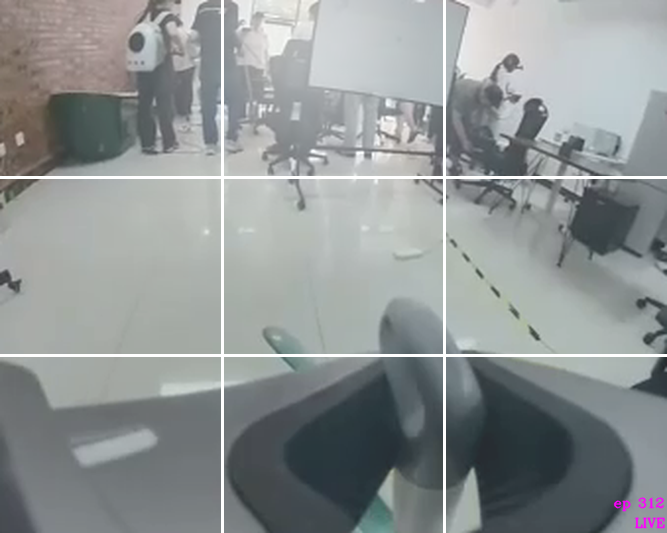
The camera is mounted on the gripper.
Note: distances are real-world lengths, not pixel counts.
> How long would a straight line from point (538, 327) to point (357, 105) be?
About 2.81 m.
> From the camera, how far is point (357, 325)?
About 1.35 m.
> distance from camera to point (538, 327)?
About 1.28 m.
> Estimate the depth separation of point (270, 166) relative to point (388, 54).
About 0.92 m.
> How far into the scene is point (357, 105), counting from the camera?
About 2.96 m.
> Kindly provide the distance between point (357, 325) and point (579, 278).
About 1.58 m.
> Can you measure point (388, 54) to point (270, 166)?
About 1.47 m.
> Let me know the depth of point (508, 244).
About 1.96 m.
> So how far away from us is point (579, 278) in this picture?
About 1.59 m.
